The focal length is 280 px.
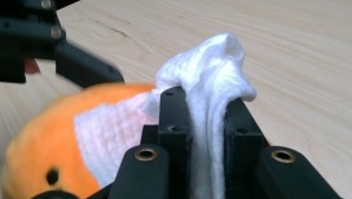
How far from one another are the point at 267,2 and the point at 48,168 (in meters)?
0.384

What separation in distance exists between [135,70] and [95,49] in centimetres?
8.6

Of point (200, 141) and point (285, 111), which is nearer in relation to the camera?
point (200, 141)

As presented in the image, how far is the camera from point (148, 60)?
0.334 m

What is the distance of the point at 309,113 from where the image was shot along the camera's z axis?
239 millimetres

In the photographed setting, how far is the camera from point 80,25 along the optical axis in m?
0.438

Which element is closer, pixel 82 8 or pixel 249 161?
pixel 249 161

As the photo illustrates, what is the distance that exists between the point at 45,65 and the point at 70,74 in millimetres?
242

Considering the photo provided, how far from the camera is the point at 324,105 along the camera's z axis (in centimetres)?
24.3

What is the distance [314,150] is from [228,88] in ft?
0.522

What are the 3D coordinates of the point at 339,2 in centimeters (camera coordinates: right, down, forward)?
(21.9, -13.1, 37.4)

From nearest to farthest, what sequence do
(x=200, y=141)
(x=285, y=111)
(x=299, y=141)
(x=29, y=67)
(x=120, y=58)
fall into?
(x=200, y=141) → (x=29, y=67) → (x=299, y=141) → (x=285, y=111) → (x=120, y=58)

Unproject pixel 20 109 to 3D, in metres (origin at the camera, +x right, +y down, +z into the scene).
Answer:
(-0.169, 0.010, 0.300)

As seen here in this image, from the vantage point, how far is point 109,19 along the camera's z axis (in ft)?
1.440

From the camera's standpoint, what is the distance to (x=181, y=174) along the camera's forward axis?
7.6 centimetres

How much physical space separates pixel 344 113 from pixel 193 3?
0.283 metres

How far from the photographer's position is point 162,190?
0.057 metres

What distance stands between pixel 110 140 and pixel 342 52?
0.280 m

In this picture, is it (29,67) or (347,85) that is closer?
(29,67)

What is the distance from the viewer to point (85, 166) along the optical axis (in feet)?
0.333

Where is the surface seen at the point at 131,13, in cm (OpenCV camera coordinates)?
(-7.1, -13.7, 44.1)

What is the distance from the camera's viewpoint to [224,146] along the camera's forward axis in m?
0.080

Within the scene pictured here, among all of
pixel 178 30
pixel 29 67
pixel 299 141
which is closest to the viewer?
pixel 29 67
